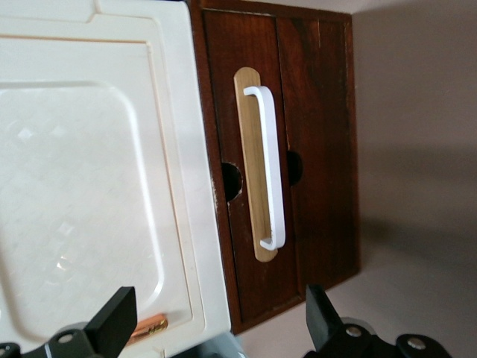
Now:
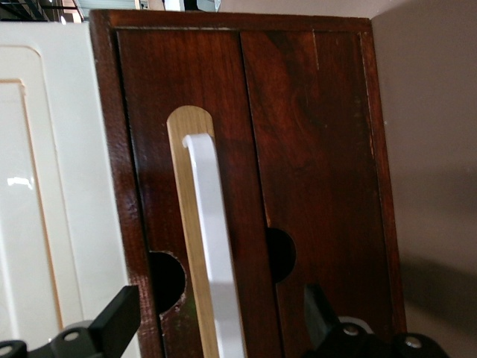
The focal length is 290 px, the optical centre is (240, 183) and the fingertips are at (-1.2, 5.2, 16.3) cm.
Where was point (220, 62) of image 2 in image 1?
[264, 38]
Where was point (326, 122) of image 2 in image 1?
[323, 84]
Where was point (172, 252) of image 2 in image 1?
[235, 163]
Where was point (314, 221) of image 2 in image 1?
[313, 148]
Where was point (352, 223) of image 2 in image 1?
[334, 151]
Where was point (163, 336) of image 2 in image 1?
[229, 216]
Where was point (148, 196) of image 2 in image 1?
[222, 126]
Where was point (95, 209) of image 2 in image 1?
[192, 133]
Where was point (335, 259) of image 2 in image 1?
[324, 174]
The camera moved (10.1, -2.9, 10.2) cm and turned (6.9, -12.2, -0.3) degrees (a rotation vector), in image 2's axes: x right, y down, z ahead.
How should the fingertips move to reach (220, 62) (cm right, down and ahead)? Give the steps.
Same point in image 1: (264, 38)
Lens distortion: small
Corrected for the turn = (264, 38) rotated by (-6.9, 12.2, 0.3) degrees = (326, 75)
Shift in x = 326 - 220 = 106 px
Pixels from centre = 326 - 240 = 86 px
Depth = (focal length * move right - pixels from centre * move ahead) / shift = (290 * 10.1 - 86 * 10.2) / 106 = (2929 - 877.2) / 106 = 2051.8 / 106 = 19.4 cm
Right of the camera = (x - centre x) * depth / focal length = (220 - 240) * 19.4 / 290 = -1.3 cm
Down from the camera = (y - centre y) * depth / focal length = (62 - 183) * 19.4 / 290 = -8.1 cm
From the fingertips = (right, down, depth) - fingertips = (-1.3, -8.1, 19.4) - (-1.2, 5.2, 16.3) = (-0.1, -13.3, 3.1) cm
Between the fingers? no
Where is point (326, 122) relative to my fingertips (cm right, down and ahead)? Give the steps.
Same point in image 1: (323, 84)
Lens distortion: small
Corrected for the turn = (323, 84) rotated by (-6.9, 12.2, 0.3) degrees = (391, 115)
Shift in x = 391 - 326 = 65 px
Pixels from centre = 391 - 240 = 151 px
Depth = (focal length * move right - pixels from centre * move ahead) / shift = (290 * 10.1 - 151 * 10.2) / 65 = (2929 - 1540.2) / 65 = 1388.8 / 65 = 21.4 cm
Right of the camera = (x - centre x) * depth / focal length = (326 - 240) * 21.4 / 290 = 6.3 cm
Down from the camera = (y - centre y) * depth / focal length = (122 - 183) * 21.4 / 290 = -4.5 cm
From the fingertips = (right, down, depth) - fingertips = (6.3, -4.5, 21.4) - (-1.2, 5.2, 16.3) = (7.5, -9.7, 5.1) cm
Between the fingers? no
